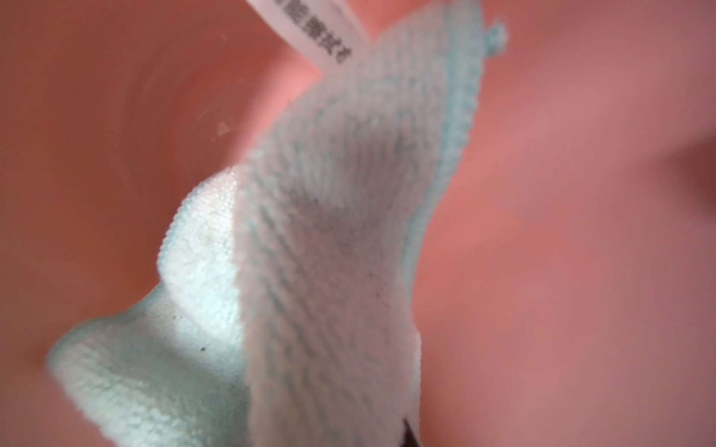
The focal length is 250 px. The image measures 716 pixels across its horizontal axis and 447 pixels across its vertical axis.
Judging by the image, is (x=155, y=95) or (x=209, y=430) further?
(x=155, y=95)

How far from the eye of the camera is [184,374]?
7.8 centimetres

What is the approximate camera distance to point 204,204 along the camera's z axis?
0.260 ft

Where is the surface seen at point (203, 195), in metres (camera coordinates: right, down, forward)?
(-0.048, -0.007, 0.080)

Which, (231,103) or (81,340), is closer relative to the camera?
(81,340)

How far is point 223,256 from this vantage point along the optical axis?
76 millimetres

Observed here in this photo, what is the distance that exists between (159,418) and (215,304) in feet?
0.101

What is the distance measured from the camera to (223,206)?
0.078 meters

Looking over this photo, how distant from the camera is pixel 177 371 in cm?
7.8

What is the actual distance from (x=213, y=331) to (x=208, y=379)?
1.3 centimetres

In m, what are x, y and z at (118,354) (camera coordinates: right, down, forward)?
(-0.074, 0.040, 0.079)

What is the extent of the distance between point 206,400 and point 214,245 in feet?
0.144

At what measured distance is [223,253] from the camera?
0.250 feet

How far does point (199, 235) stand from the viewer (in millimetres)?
78

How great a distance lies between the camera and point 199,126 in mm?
106
